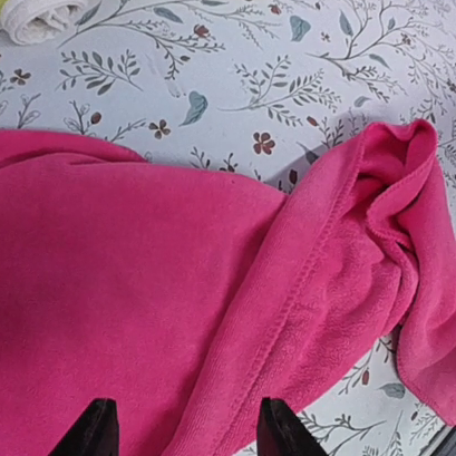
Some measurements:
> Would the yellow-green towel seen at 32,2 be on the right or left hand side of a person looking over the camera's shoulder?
left
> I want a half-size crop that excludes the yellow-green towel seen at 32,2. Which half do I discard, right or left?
left
